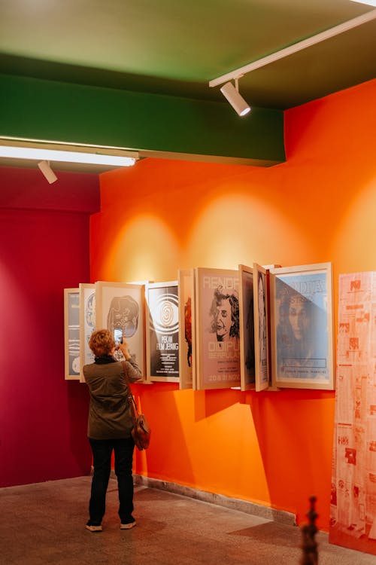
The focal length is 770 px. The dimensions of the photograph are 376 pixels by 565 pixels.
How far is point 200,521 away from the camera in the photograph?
6742 millimetres

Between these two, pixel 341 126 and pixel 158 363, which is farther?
pixel 158 363

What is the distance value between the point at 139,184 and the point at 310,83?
3.12 meters

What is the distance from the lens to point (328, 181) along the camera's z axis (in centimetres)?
631

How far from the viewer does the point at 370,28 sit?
16.0 feet

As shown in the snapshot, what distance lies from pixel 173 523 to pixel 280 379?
1.57m

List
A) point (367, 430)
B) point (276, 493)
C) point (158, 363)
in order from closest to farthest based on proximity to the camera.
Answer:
point (367, 430)
point (276, 493)
point (158, 363)

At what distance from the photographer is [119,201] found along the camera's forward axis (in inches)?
356

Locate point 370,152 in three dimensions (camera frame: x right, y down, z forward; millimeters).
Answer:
(1404, -999, 5949)

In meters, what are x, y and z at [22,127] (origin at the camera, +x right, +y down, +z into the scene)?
(-1.19, -1.11, 5.54)

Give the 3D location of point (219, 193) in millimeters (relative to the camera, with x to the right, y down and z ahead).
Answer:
(302, -863, 7480)

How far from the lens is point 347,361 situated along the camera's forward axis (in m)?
5.89

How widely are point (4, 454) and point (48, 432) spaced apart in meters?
0.57

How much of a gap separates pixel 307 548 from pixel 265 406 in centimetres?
514

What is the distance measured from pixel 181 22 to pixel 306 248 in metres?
2.46

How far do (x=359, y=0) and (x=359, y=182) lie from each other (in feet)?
6.98

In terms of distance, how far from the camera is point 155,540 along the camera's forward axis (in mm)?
6160

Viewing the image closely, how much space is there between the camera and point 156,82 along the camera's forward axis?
229 inches

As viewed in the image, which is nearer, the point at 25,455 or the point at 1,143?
the point at 1,143

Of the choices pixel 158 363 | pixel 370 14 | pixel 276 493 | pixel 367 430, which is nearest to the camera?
pixel 370 14

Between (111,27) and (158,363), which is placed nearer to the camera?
(111,27)

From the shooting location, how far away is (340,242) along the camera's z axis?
6148 mm

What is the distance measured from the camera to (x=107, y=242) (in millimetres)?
9172
